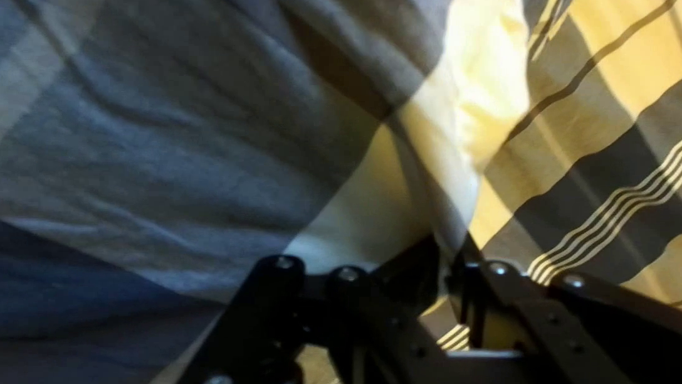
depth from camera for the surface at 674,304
Approximately 54.9 cm.

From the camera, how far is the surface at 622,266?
51.5 cm, roughly.

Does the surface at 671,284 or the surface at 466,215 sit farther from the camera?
It would be the surface at 671,284.

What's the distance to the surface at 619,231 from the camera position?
Roughly 50.1 cm.

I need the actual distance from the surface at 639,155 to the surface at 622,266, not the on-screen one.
Approximately 13.0 cm.

